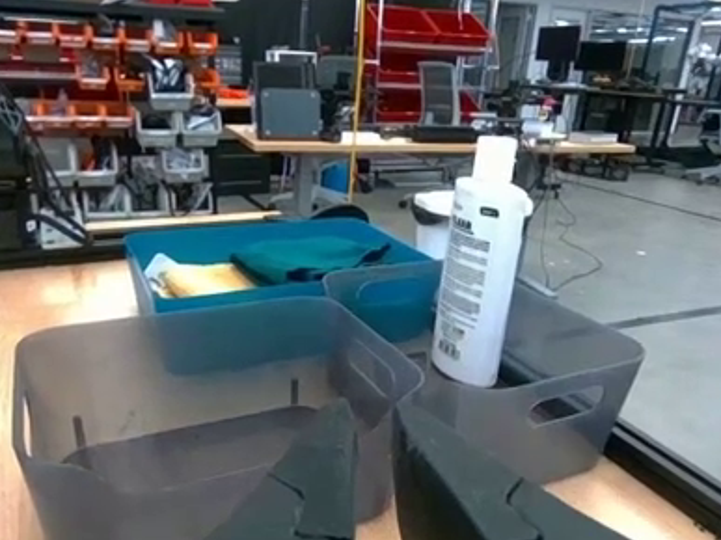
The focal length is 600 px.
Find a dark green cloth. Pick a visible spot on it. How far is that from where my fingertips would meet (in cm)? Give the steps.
Where the fingertips would meet: pixel (382, 428), depth ≈ 10.9 cm
Dark green cloth: pixel (289, 261), depth ≈ 55.5 cm
Ahead = object depth - fingertip depth = 55.5 - 10.9 = 44.6 cm
Right of the fingertips ≈ -4.2 cm
Down from the fingertips ≈ -7.7 cm
Total distance = √(ahead² + right² + down²) = √(44.6² + (-4.2)² + (-7.7)²) = 45.5 cm
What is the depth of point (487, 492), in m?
0.07
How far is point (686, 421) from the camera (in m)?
2.00
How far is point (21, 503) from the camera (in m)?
0.33
